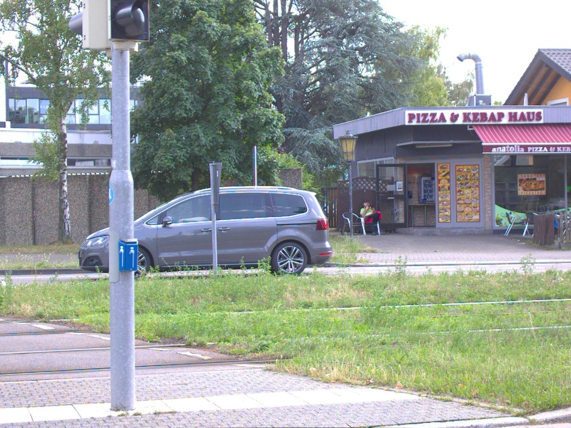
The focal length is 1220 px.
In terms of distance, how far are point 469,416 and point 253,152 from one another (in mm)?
26514

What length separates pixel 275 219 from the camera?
23.0 metres

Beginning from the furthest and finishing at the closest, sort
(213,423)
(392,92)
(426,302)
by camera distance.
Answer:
1. (392,92)
2. (426,302)
3. (213,423)

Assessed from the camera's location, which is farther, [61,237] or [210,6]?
[61,237]

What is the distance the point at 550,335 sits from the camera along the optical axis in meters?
12.1

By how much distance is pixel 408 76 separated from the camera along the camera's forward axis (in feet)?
220

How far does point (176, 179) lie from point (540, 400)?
28111mm

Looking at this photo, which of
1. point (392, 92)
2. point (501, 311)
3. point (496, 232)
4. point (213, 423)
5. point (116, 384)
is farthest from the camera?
point (392, 92)

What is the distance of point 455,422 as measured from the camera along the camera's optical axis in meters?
7.62

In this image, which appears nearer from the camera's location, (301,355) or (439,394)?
(439,394)

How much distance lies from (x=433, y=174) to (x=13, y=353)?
101ft

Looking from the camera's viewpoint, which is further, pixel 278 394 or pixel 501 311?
pixel 501 311

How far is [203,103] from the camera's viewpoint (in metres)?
33.2

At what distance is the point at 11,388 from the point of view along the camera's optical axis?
935 cm

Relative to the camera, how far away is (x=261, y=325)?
12.9m

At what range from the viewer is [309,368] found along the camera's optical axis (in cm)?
980

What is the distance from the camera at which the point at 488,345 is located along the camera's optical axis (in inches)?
420

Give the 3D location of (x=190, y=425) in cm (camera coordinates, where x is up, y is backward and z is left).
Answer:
(-132, -768, 60)

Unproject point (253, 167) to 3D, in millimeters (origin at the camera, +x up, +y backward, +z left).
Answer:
(1286, -34318, 901)

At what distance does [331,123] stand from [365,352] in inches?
2042

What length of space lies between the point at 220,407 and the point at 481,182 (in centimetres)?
3138

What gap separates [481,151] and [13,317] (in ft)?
83.4

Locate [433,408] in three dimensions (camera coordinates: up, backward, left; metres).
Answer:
(-1.28, -8.08, -0.98)
